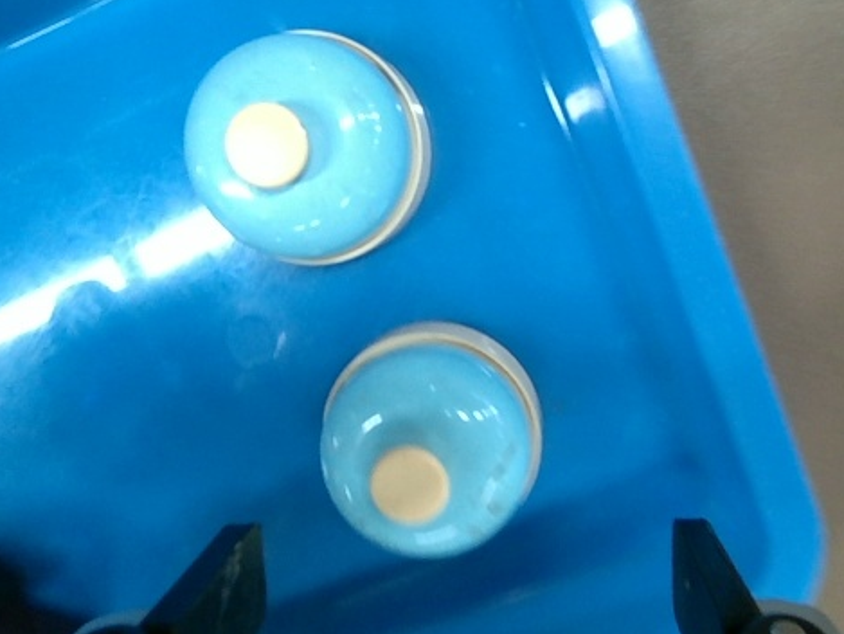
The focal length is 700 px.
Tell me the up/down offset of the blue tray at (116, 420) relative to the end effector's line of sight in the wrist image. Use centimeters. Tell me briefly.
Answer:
Moving 0.9 cm up aligns it.
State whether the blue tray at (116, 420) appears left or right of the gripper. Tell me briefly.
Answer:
Left, judging by the image.
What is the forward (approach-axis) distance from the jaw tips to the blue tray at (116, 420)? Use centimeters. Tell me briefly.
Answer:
I'd say 5.8 cm.
